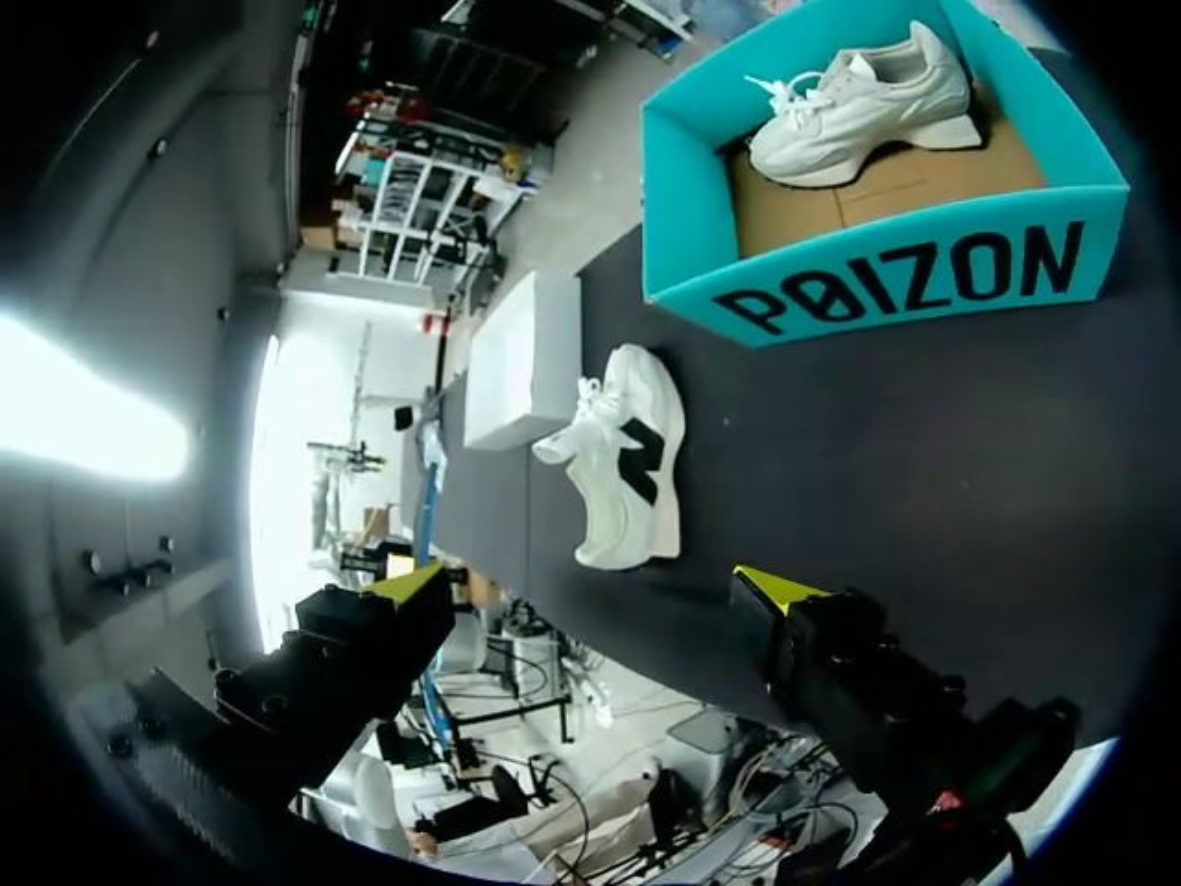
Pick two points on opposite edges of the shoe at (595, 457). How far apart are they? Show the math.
Real size ≈ 16.3 cm
Edges: (539, 457), (674, 457)
Size in the image = 674 - 539 = 135 px
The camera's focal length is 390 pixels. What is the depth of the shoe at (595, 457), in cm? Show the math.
Depth = focal length * real size / size in the image = 390 * 16.3 / 135 = 47.1 cm
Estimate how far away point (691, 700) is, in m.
1.28
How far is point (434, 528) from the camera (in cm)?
164.2
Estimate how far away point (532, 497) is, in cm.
81.8
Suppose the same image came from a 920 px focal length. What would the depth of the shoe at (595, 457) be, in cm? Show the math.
Depth = focal length * real size / size in the image = 920 * 16.3 / 135 = 111.1 cm
